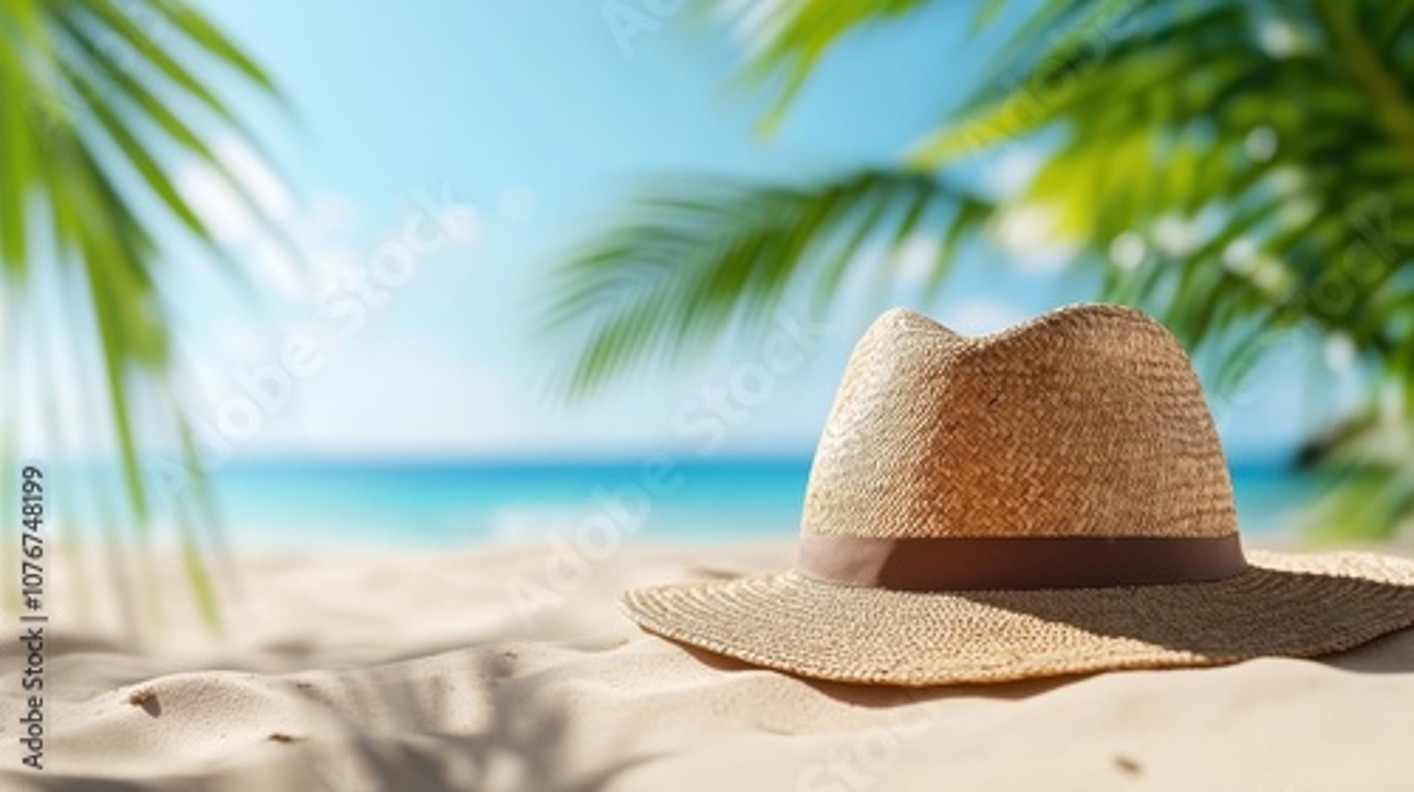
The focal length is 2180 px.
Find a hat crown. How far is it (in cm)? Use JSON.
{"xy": [1019, 431], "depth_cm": 90.9}
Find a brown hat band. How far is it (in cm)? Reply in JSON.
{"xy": [1019, 561], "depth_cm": 90.2}
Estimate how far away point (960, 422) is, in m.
0.92
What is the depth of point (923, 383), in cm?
93.1
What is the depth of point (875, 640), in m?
0.88
